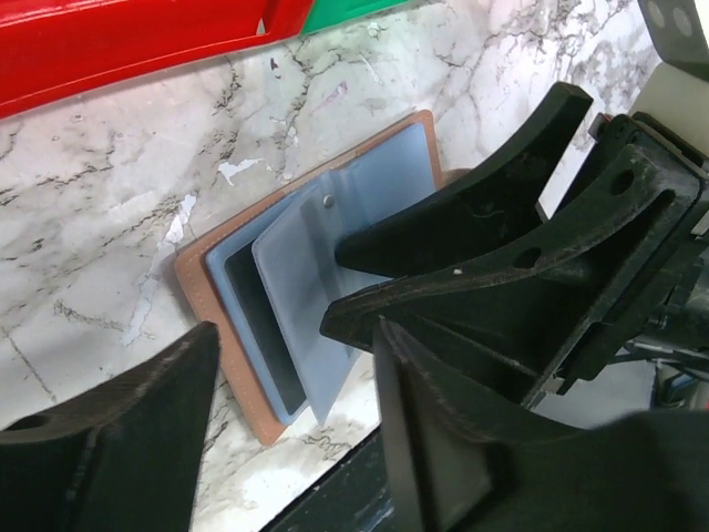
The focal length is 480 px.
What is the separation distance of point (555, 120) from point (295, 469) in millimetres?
204

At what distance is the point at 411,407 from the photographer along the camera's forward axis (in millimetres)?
97

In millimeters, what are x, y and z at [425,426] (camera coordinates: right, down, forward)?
(13, 29, 86)

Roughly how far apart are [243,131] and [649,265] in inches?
5.75

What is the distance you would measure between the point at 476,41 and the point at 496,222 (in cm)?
13.1

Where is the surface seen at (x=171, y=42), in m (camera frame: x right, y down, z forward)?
(-0.049, -0.059, 0.124)

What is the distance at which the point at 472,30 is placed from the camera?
279 millimetres

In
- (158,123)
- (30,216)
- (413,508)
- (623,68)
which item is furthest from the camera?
(623,68)

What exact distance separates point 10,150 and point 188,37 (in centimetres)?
6.2

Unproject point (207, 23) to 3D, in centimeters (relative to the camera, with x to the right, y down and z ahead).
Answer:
(-4.0, -6.6, 12.8)

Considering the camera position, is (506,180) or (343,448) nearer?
(506,180)

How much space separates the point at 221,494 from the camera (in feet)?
0.703

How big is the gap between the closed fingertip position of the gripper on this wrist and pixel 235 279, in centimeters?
4.9

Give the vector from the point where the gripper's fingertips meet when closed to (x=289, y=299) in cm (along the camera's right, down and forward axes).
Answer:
(-1.0, -0.7, 5.1)

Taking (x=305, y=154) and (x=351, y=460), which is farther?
(x=351, y=460)

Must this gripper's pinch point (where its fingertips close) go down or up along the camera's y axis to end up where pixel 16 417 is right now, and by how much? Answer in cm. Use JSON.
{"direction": "down", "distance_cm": 2.8}

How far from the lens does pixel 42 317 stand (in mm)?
146

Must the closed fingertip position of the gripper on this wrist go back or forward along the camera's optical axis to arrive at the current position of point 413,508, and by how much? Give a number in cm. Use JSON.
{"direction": "back", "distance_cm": 5.2}

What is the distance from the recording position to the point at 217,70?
17.3 cm

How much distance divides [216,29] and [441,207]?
0.118 m

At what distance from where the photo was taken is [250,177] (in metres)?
0.192

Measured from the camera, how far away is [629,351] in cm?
19.4

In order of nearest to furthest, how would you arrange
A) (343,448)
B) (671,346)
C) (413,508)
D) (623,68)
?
(413,508) → (671,346) → (343,448) → (623,68)

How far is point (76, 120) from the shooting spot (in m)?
0.143

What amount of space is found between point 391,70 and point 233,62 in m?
0.090

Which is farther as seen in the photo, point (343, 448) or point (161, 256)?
point (343, 448)

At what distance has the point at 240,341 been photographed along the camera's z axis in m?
0.194
